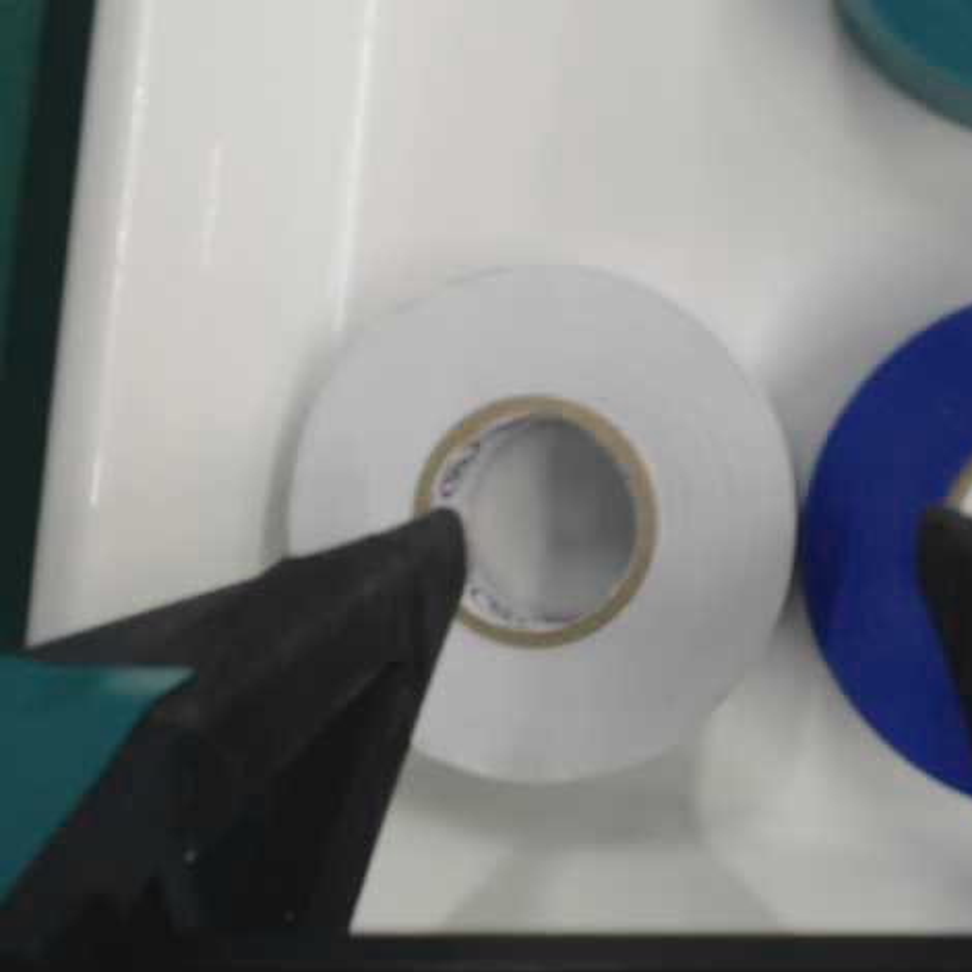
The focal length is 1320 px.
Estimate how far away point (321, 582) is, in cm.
13.1
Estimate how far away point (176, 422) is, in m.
0.197
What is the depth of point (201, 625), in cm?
11.6
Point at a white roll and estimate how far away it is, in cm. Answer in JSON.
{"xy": [553, 404], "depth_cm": 19.4}
